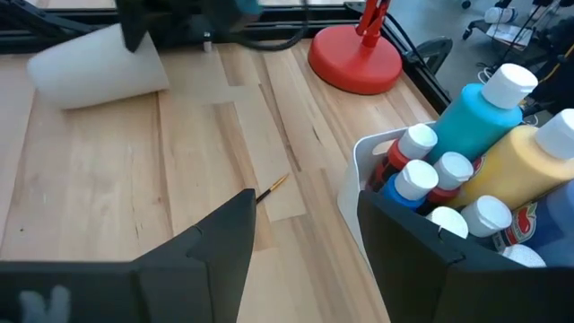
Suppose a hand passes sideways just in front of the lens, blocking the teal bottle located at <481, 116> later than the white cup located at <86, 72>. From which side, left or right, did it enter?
Left
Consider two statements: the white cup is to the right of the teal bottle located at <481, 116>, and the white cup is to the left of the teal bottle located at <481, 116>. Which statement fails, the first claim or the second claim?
The first claim
